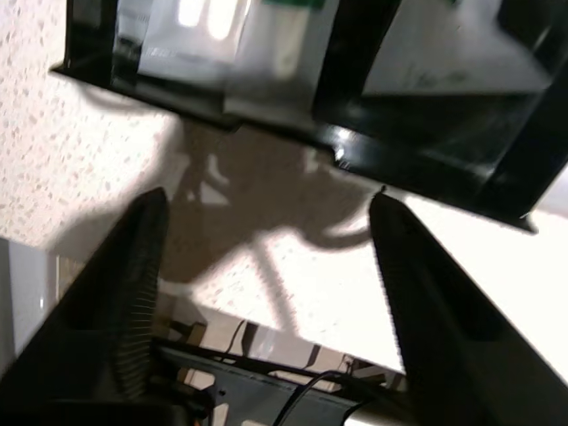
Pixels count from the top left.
**Please determine how far apart the point at (89, 307) and the packets at (220, 29) are.**
5.6 in

**Looking at this photo, what's the depth of the packets at (220, 29)?**
7.3 in

**ok so the point at (484, 394) and the point at (223, 396), which one is further away from the camera in this shot**
The point at (223, 396)

**What's the range from the camera to the point at (567, 245)?**
9.4 in

**What is the depth value of the point at (89, 307)?**
3.4 in

**The point at (286, 234) — depth?**
10.3 in

**How far off is the point at (241, 377) from the point at (567, 245)?**
10.4 in

